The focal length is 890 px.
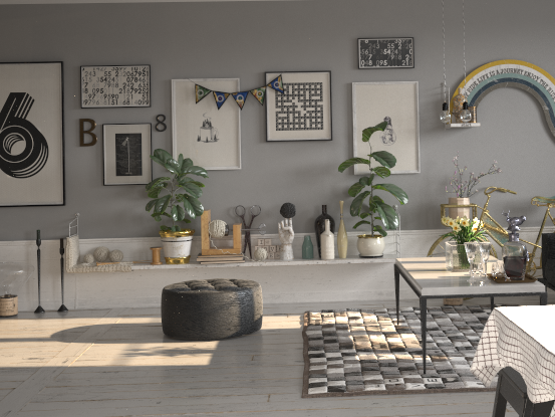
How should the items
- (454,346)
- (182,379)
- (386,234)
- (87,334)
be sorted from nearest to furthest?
(182,379), (454,346), (87,334), (386,234)

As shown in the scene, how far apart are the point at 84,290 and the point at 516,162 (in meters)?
3.90

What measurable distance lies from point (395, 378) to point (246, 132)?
130 inches

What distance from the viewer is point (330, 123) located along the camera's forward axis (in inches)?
302

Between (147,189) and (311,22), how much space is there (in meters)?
2.01

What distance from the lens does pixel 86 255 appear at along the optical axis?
25.3 ft

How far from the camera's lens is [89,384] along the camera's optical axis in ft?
17.3

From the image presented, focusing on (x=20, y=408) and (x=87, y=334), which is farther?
(x=87, y=334)

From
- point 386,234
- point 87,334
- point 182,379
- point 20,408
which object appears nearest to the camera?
point 20,408

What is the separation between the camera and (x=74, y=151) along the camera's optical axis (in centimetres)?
778

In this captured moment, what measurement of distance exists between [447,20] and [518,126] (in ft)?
3.68

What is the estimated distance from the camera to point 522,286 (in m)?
5.04

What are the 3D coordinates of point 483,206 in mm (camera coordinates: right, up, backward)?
(1805, 14, -7710)

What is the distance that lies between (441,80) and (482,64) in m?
0.39

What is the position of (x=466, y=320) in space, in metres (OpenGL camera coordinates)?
(1.41, -0.83, -6.64)

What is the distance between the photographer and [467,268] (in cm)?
563

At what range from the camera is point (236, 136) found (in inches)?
304

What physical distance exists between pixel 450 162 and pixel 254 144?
1.72 m

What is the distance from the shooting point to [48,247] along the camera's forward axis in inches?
309

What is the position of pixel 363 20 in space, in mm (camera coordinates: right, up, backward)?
(752, 1640, -7638)

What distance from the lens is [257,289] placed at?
256 inches

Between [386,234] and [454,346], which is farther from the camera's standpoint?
[386,234]

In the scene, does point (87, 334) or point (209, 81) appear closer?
point (87, 334)
